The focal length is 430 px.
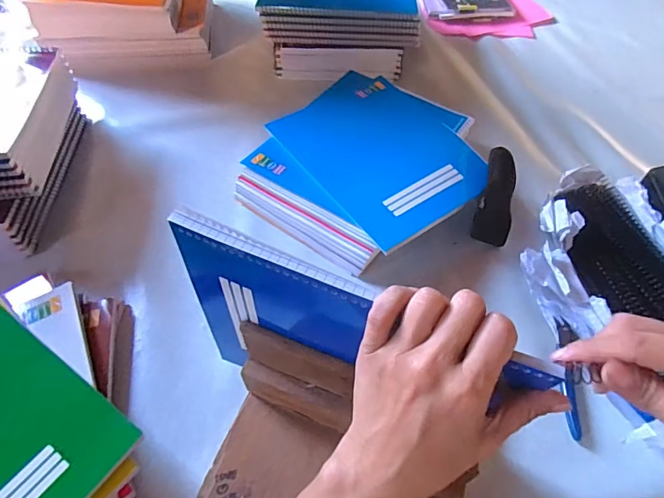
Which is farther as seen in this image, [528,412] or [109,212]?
[109,212]

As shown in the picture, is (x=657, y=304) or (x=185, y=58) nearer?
(x=657, y=304)

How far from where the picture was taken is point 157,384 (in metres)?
0.45

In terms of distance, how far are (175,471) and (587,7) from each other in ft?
3.52

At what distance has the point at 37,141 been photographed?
0.51 meters

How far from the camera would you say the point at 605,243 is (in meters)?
0.49

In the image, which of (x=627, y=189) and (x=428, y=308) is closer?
(x=428, y=308)

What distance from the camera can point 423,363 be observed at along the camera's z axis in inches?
8.86

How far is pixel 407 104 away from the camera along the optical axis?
58.8 centimetres

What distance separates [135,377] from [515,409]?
359 millimetres

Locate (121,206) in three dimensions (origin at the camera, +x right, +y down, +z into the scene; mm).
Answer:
(-265, -57, 580)

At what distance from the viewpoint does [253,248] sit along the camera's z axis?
277mm

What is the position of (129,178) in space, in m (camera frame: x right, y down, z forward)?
(-0.270, -0.098, 0.610)

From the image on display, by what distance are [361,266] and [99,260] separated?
0.30m

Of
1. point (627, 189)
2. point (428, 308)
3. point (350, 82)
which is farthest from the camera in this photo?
point (350, 82)

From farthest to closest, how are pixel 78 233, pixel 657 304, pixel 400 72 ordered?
pixel 400 72, pixel 78 233, pixel 657 304

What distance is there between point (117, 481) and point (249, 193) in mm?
313

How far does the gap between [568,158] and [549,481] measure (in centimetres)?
42.9

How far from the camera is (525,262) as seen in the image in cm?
46.9

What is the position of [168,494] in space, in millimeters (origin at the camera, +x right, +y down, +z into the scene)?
(-135, 204, 397)

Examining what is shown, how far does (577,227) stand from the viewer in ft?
1.54

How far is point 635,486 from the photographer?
1.247 feet
